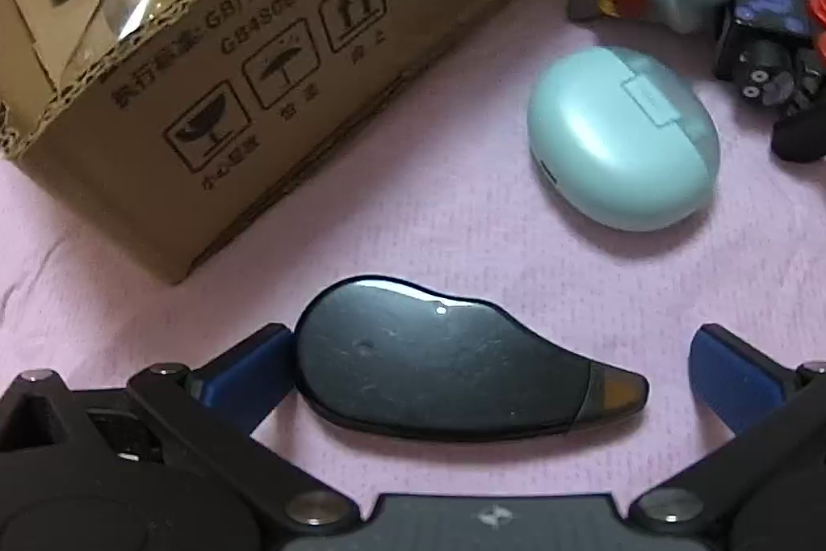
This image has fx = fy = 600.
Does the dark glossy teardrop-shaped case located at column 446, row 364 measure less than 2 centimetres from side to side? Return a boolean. False
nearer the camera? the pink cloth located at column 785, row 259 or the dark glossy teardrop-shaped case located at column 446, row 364 The dark glossy teardrop-shaped case
